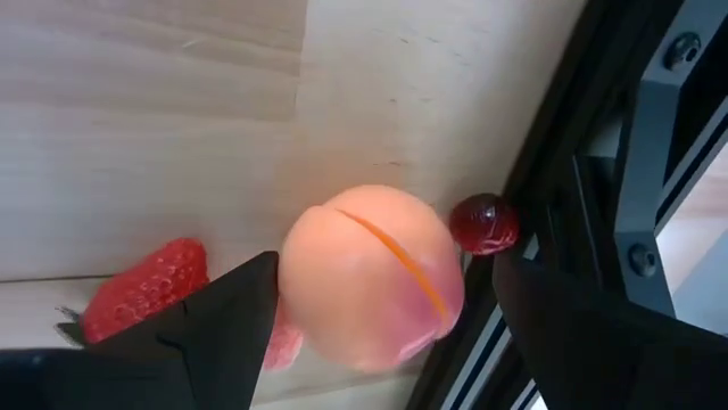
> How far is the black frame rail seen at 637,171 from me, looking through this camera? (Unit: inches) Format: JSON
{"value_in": 4.0}
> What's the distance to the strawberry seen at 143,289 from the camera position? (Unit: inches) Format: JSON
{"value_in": 3.8}
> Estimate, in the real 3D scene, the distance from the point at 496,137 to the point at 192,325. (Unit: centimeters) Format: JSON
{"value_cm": 10.7}
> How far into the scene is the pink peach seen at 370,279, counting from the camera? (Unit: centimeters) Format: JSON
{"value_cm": 9.4}
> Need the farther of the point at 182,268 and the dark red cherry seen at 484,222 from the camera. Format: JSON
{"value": "dark red cherry seen at 484,222"}
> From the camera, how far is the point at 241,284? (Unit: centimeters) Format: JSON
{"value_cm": 8.1}
